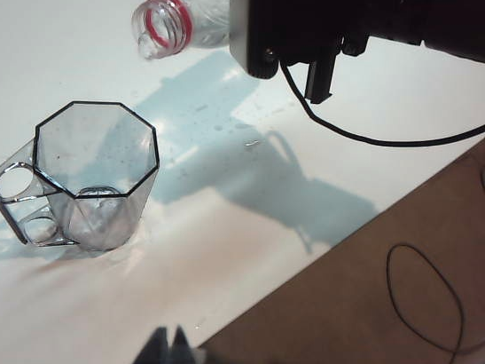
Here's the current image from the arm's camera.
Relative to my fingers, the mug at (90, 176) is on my left.
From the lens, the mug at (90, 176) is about 0.36 m away.
